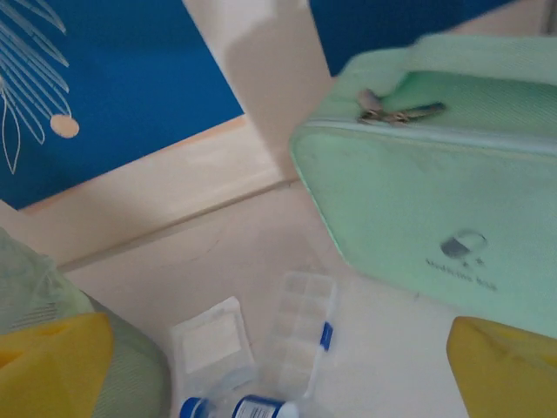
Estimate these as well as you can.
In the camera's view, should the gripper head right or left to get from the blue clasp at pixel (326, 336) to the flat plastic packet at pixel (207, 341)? Left
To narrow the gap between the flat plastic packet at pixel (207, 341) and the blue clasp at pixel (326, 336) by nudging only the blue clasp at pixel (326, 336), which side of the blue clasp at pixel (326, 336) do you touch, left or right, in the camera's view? Right
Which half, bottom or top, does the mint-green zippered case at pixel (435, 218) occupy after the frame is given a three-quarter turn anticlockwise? Bottom
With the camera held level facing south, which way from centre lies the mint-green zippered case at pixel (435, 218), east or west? West
